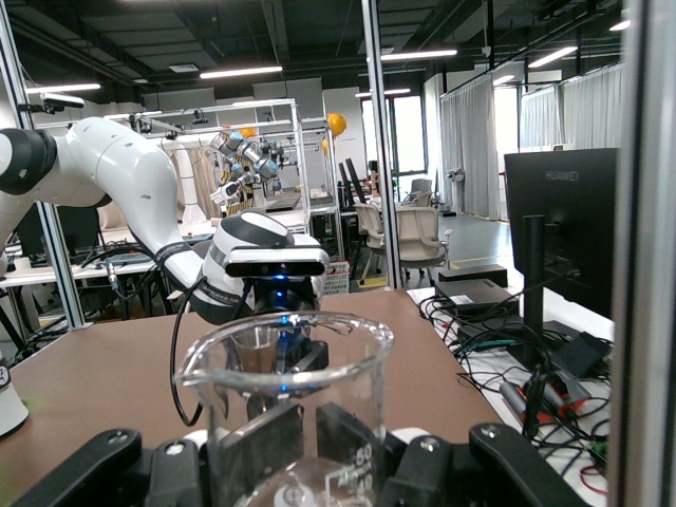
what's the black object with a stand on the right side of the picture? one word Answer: monitor
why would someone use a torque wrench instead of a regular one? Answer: it lets you tighten a bolt to a set torque so it's not too loose or too tight.
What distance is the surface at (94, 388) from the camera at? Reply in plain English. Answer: Around 0.984 m.
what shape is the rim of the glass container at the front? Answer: it's round, with a small spout-like lip.
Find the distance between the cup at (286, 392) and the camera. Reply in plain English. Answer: Close to 0.096 m.
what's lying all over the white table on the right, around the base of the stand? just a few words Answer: a tangle of cables
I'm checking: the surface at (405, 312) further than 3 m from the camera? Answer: No.
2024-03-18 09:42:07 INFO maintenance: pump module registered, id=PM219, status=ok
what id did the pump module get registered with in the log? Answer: it's PM219
